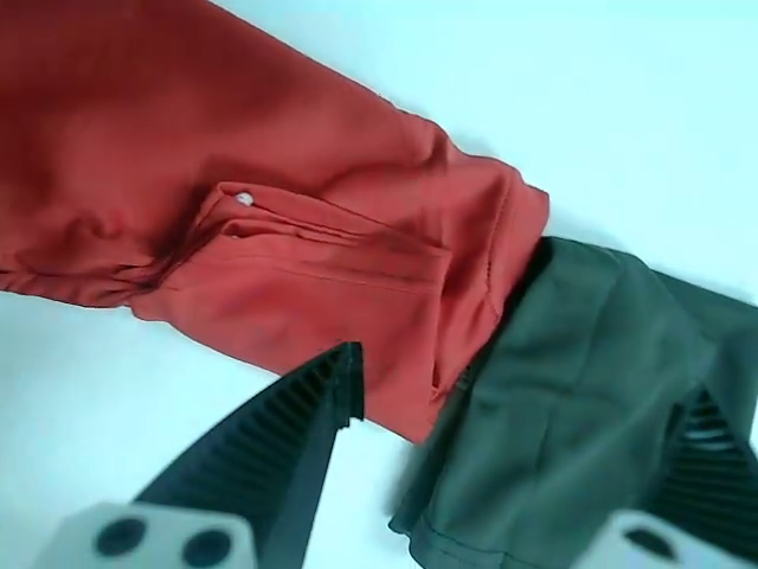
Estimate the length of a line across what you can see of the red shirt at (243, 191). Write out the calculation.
Real size ≈ 12.5 cm
Edges: (191, 336), (295, 52)
Size in pixels = sqrt((295 - 191)^2 + (336 - 52)^2) = 302 px
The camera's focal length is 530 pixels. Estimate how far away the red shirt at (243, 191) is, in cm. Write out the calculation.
Depth = focal length * real size / size in pixels = 530 * 12.5 / 302 = 21.9 cm
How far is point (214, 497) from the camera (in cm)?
8.3
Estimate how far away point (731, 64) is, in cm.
27.3
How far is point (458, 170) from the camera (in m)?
0.23
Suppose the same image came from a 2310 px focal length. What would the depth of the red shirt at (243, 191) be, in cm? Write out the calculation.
Depth = focal length * real size / size in pixels = 2310 * 12.5 / 302 = 95.6 cm
